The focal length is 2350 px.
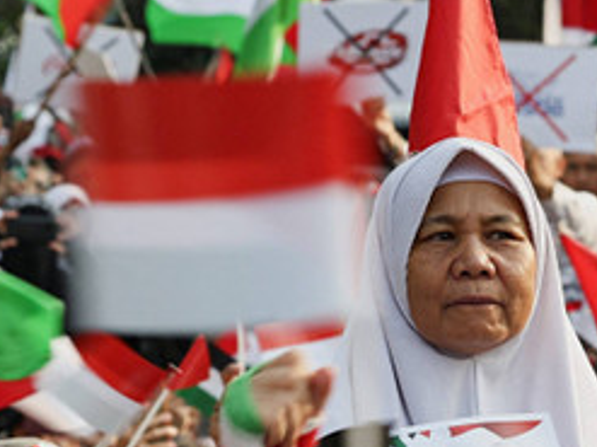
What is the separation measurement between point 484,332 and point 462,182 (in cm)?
32

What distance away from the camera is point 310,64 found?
875 cm

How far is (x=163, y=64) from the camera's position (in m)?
23.0

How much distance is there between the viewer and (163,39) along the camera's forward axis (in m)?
15.4

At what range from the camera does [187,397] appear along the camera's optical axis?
610 cm

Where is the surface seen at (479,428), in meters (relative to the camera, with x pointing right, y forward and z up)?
(0.30, 3.89, -0.34)

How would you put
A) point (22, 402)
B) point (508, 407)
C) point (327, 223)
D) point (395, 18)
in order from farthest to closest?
point (395, 18) > point (22, 402) > point (508, 407) > point (327, 223)

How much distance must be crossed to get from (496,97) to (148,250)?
1.98 m

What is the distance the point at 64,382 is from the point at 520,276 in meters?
1.60

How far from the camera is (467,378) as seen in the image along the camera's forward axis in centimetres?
424

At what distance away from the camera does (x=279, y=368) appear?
3.13 meters

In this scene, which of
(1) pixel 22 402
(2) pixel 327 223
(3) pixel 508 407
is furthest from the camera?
(1) pixel 22 402

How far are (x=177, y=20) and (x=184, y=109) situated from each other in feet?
38.9

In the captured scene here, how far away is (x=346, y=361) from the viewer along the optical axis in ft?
14.0

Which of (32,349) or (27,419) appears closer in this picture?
(32,349)

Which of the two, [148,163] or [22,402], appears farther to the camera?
[22,402]

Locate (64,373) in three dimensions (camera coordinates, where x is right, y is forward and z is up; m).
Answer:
(-0.54, 5.44, -0.35)

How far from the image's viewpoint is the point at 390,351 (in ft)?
14.1

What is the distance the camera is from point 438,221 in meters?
4.35

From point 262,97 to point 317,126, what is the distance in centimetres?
10

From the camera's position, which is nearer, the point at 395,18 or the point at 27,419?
the point at 27,419

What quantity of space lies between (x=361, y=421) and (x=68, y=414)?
2062 millimetres

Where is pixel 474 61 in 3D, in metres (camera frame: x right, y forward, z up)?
(0.40, 5.29, 0.36)
